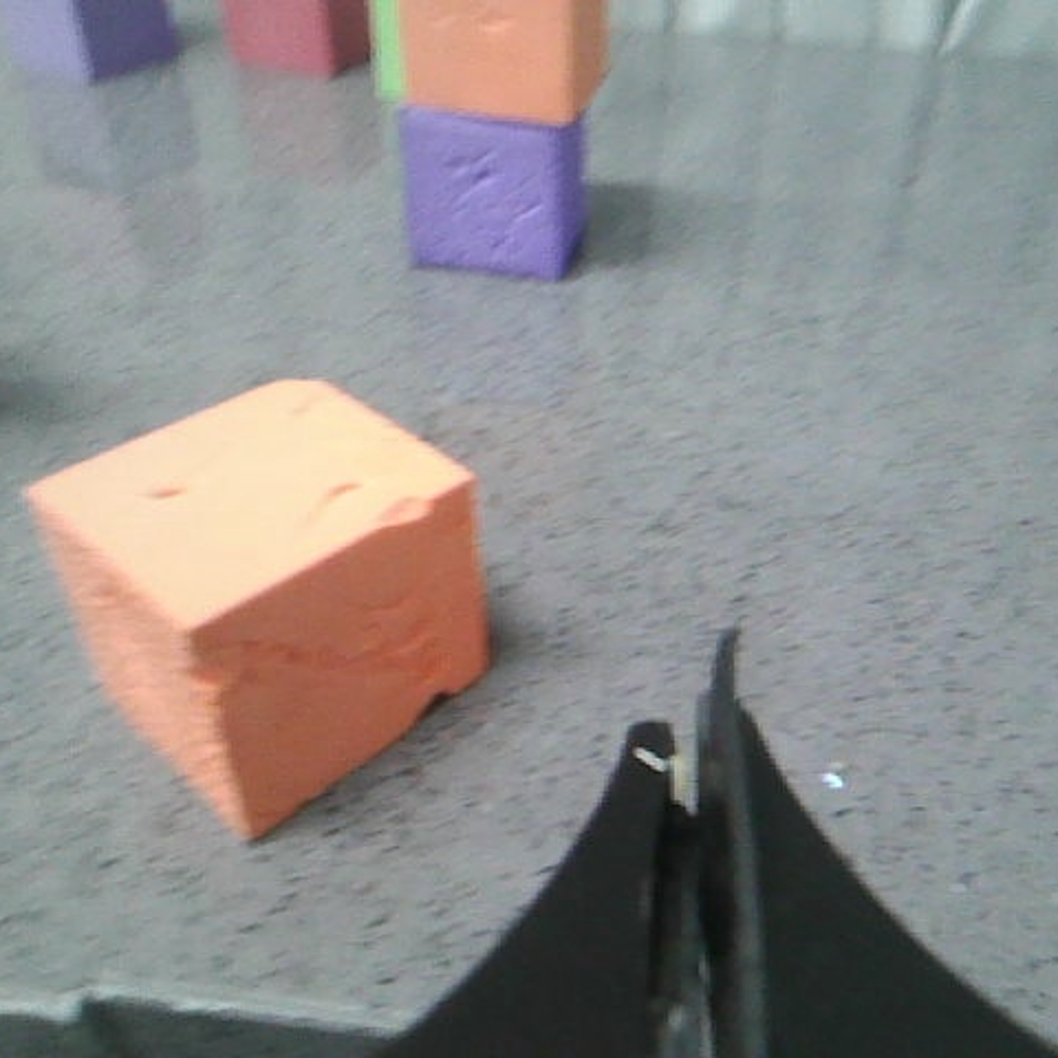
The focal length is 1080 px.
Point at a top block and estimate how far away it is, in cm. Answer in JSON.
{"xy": [516, 60], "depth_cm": 36.9}
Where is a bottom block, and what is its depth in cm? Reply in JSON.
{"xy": [497, 203], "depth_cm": 40.2}
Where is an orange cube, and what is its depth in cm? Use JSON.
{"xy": [267, 560], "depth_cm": 19.8}
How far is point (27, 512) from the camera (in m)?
0.300
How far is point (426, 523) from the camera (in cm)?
21.7
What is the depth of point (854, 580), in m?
0.291
